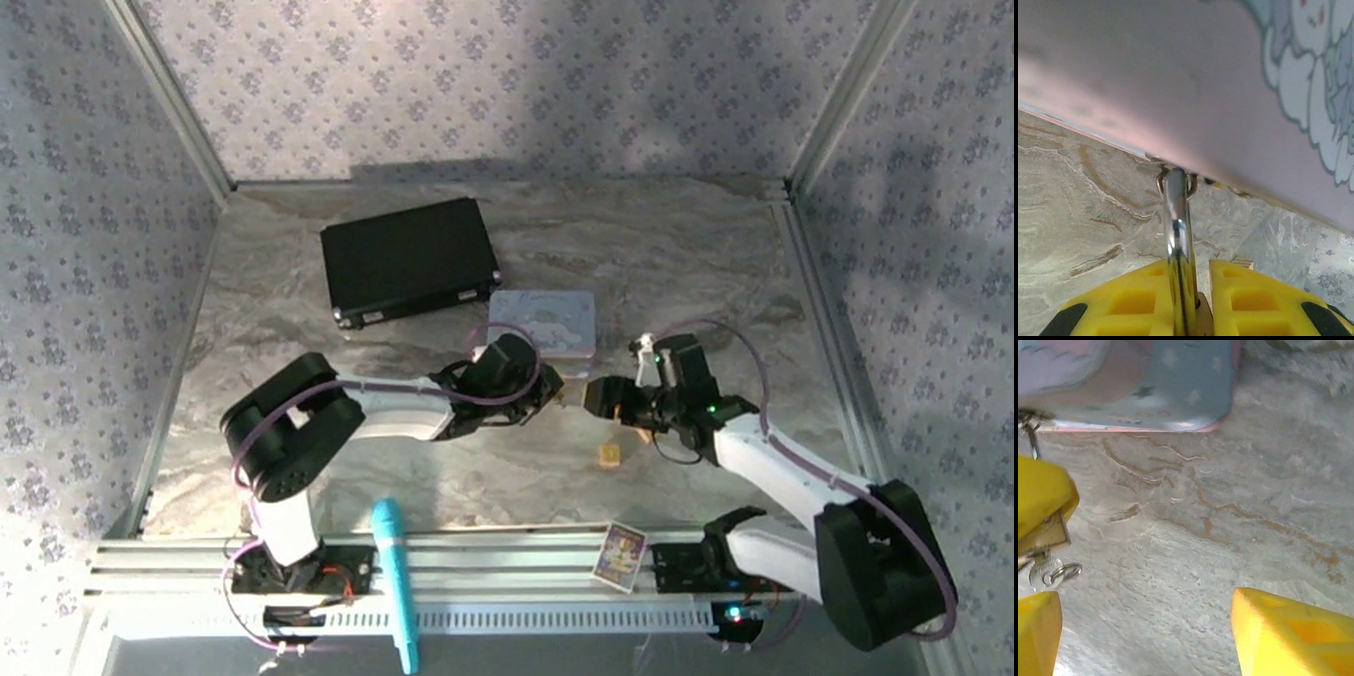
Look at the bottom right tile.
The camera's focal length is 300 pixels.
Would moving the gripper 92 millimeters in its pointing direction leave it still before the padlock at (1041, 532)?
Answer: No
Would you say the padlock at (1041, 532) is left or right of the gripper?
Answer: Left
Give the distance from the end effector fingertips to the key at (1048, 571). Answer in millimeters.
Answer: 56 millimeters
